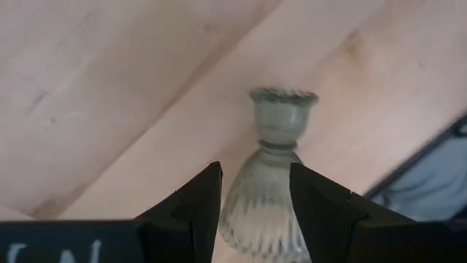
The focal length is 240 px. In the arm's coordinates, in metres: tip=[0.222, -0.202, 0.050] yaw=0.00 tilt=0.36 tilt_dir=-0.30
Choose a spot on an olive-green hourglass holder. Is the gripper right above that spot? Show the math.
Olive-green hourglass holder: at (270, 182)
Going straight down, the gripper lands at: (223, 129)
Error right in the image ~ 0.013 m
Error up in the image ~ -0.016 m
Image right, in the arm's axes = (cos(yaw), sin(yaw)) = (cos(0.00), sin(0.00)) = (1.000, 0.000)
Image up, in the arm's axes = (-sin(yaw), cos(yaw)) = (0.000, 1.000)
Move = error right * image right + error up * image up = 0.013 * (1.000, 0.000) + (-0.016) * (0.000, 1.000) = (0.013, -0.016) m
Target = tip + move = (0.222, -0.202) + (0.013, -0.016) = (0.235, -0.218) m
Distance to move = sqrt(0.013**2 + (-0.016)**2) = 0.021 m
Lined up (within 0.02 m)? 0.021 >= 0.02, so no
